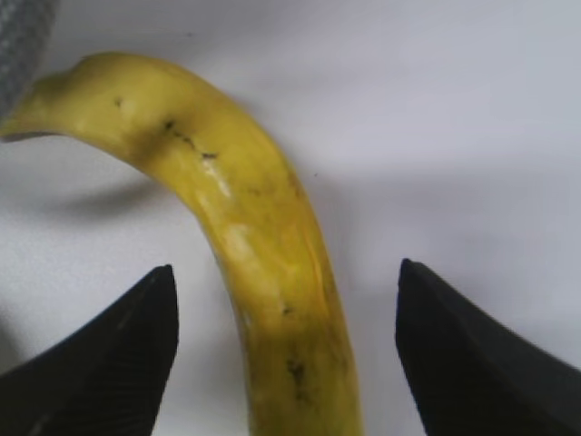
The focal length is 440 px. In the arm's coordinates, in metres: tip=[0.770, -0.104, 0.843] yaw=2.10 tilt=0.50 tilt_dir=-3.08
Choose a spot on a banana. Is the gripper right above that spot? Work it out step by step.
Banana: at (273, 273)
Where the gripper would land: (283, 291)
Offset right in the picture ≈ -0.003 m
Offset up in the picture ≈ 0.005 m
Picture right, in the arm's axes = (cos(yaw), sin(yaw)) = (cos(2.10), sin(2.10)) = (-0.505, 0.863)
Picture up, in the arm's axes = (-sin(yaw), cos(yaw)) = (-0.863, -0.505)
Move = offset right · picture right + offset up · picture up = -0.003 · (-0.505, 0.863) + 0.005 · (-0.863, -0.505) = (-0.003, -0.005) m
Target = tip + move = (0.770, -0.104) + (-0.003, -0.005) = (0.767, -0.109) m
Length of the move = √((-0.003)² + (-0.005)²) = 0.006 m
Lined up (within 0.02 m)? 0.006 < 0.02, so yes
